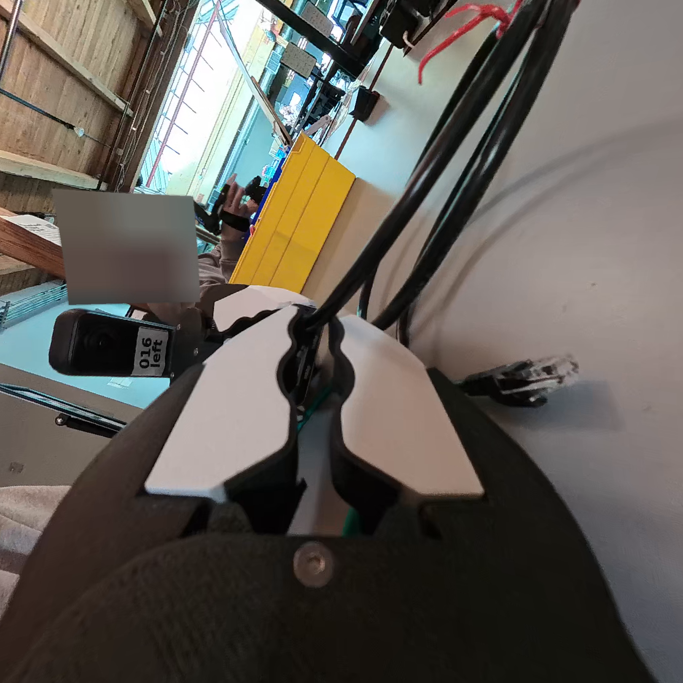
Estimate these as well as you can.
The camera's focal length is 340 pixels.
does the camera sit more than 7 centimetres from the spot at pixel (x=582, y=234) Answer: yep
Identify the one closer to the camera: the spot at pixel (x=508, y=423) or the spot at pixel (x=451, y=419). Answer: the spot at pixel (x=451, y=419)
What's the distance to the spot at pixel (x=16, y=67) from the camera position? (Unit: cm) Answer: approx. 297.5 centimetres
How far away does the spot at pixel (x=316, y=83) sit from the point where this was shot? (Unit: cm) Answer: approx. 377.3 centimetres
Measure the straight-line distance from the spot at pixel (x=582, y=234) to the spot at pixel (x=386, y=71). (Unit: cm) Answer: approx. 69.7 centimetres
From where this photo was taken, how far away is the spot at pixel (x=386, y=71)? (Unit: cm) Answer: approx. 64.5 centimetres
Quick sanity check: the spot at pixel (x=379, y=102) more than 100 centimetres out from the camera? Answer: nope
For the log: distance between the spot at pixel (x=451, y=419) and the spot at pixel (x=316, y=83)? (Unit: cm) Answer: approx. 475.8 centimetres
